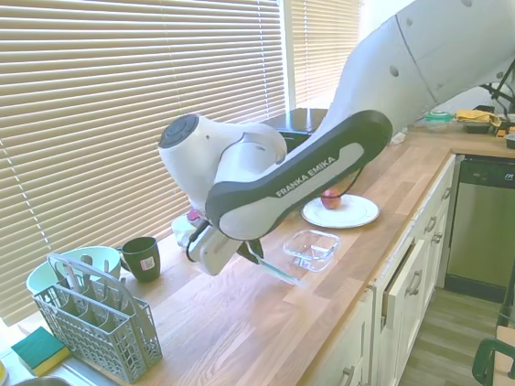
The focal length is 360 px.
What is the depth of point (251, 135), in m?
0.506
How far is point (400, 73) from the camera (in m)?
0.365
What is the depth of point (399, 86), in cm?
37.0
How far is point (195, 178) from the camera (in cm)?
51.8
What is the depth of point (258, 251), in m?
0.741
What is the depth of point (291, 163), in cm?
41.0
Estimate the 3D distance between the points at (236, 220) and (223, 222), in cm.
1.9
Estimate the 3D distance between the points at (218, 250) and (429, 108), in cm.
40.5
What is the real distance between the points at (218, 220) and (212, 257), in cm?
18.0
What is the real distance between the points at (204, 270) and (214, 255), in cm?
3.4
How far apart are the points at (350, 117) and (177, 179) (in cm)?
27.7
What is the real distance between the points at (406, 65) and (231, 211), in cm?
25.3
